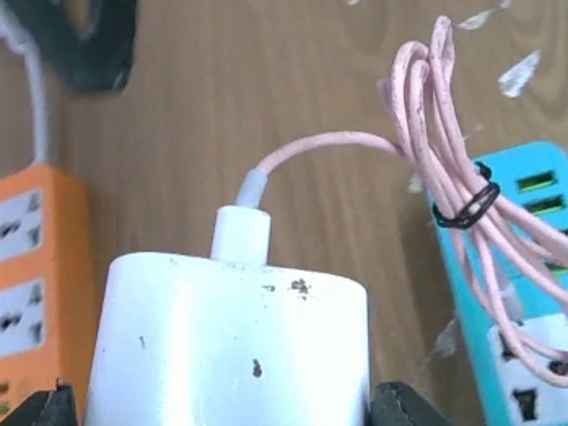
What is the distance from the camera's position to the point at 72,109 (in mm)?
372

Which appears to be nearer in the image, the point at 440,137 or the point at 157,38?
the point at 440,137

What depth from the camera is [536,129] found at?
0.890 feet

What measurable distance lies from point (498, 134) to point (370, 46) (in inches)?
2.98

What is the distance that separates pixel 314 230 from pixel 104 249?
0.380 feet

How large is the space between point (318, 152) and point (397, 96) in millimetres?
151

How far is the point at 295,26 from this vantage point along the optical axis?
33.0 cm

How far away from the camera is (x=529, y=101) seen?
0.28 metres

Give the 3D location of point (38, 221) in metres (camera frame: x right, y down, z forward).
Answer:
(-0.125, 0.005, 0.314)

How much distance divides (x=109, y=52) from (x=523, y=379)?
16.6 centimetres

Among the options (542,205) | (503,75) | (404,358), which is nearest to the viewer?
(542,205)

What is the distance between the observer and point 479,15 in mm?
295

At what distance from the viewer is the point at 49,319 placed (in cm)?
29.3

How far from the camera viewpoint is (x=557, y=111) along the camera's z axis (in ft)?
0.89

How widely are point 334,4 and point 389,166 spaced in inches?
3.75

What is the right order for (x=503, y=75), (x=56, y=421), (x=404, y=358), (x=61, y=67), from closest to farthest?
(x=56, y=421) < (x=61, y=67) < (x=404, y=358) < (x=503, y=75)

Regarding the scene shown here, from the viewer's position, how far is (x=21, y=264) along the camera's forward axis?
0.31 metres

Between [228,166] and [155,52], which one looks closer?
[228,166]

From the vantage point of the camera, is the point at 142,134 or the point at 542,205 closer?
the point at 542,205

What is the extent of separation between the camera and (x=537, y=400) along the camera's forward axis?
21.4 cm

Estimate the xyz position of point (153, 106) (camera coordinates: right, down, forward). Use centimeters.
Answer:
(-7.3, -5.9, 34.9)

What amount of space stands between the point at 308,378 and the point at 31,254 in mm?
254

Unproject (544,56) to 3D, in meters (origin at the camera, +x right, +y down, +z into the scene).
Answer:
(0.109, -0.066, 0.279)
